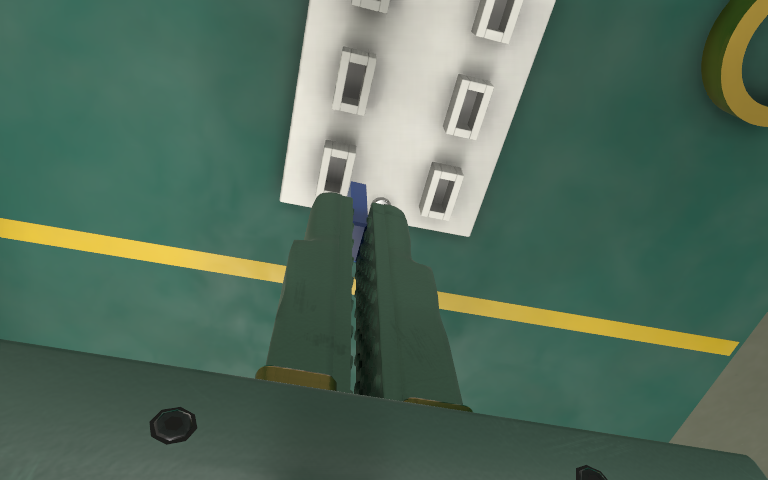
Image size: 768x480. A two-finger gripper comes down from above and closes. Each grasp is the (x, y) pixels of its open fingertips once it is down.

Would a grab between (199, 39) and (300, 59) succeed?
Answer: No

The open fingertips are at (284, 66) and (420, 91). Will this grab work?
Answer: Yes

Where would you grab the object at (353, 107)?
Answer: [[306, 67], [400, 90]]

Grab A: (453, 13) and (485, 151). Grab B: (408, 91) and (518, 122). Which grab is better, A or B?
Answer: B

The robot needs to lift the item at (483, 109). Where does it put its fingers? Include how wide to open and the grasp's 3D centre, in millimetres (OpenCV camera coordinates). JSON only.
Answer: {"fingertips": [[421, 94], [509, 114]], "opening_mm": 36, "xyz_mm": [31, -52, 199]}

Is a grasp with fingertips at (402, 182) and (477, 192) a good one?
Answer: Yes

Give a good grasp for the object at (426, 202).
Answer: [[398, 179], [480, 196]]

